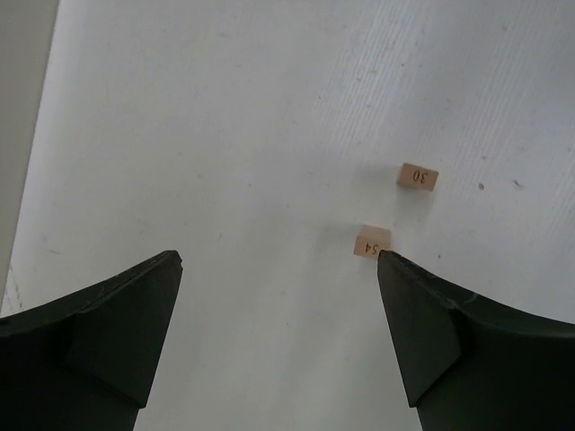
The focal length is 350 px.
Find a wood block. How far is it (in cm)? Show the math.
Pixel: (416, 177)
Edge pixels: (400, 173), (435, 182)
Size in pixels = √((435 - 400)² + (182 - 173)²) = 36 px
True size ≈ 2.5 cm
Depth = focal length · true size / size in pixels = 350 · 2.5 / 36 = 24.3 cm
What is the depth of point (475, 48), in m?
0.292
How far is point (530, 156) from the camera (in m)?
0.289
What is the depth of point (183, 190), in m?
0.377
